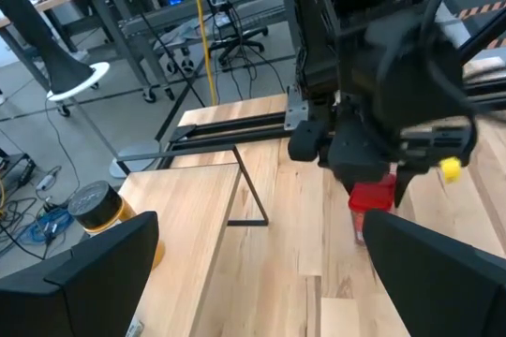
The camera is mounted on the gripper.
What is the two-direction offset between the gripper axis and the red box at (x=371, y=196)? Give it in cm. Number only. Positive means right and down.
[14.9, 9.6]
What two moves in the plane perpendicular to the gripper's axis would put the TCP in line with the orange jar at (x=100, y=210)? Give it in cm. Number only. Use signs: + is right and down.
[-13.7, 7.3]
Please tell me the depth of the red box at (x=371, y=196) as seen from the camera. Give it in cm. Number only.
36.2
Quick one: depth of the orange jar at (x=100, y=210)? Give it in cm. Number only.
27.9
